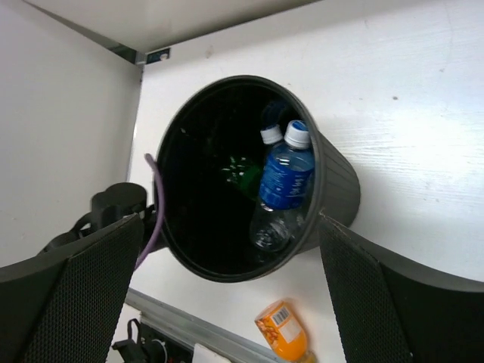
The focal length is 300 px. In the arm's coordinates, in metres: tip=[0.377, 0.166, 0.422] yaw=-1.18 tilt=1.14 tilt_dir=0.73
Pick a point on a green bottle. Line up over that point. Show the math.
Green bottle: pixel (243, 178)
Where the gripper would land: (384, 227)
Offset right in the image ≈ -0.172 m
Offset up in the image ≈ 0.074 m
Image right, in the arm's axes = (cos(yaw), sin(yaw)) = (cos(-1.18), sin(-1.18)) = (0.381, -0.925)
Image up, in the arm's axes = (-sin(yaw), cos(yaw)) = (0.925, 0.381)
Move = offset right × image right + offset up × image up = -0.172 × (0.381, -0.925) + 0.074 × (0.925, 0.381) = (0.003, 0.187) m
Target = tip + move = (0.377, 0.166) + (0.003, 0.187) = (0.380, 0.353) m
Length of the move = √(0.003² + 0.187²) = 0.187 m
Lined up already (within 0.02 m)? 0.187 ≥ 0.02, so no
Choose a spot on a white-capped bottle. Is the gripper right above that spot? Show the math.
White-capped bottle: pixel (271, 134)
Where the gripper would land: (384, 227)
Offset right in the image ≈ -0.122 m
Offset up in the image ≈ 0.136 m
Image right, in the arm's axes = (cos(yaw), sin(yaw)) = (cos(-1.18), sin(-1.18)) = (0.381, -0.925)
Image up, in the arm's axes = (-sin(yaw), cos(yaw)) = (0.925, 0.381)
Move = offset right × image right + offset up × image up = -0.122 × (0.381, -0.925) + 0.136 × (0.925, 0.381) = (0.079, 0.165) m
Target = tip + move = (0.377, 0.166) + (0.079, 0.165) = (0.456, 0.331) m
Length of the move = √(0.079² + 0.165²) = 0.183 m
Lined up (within 0.02 m)? 0.183 ≥ 0.02, so no
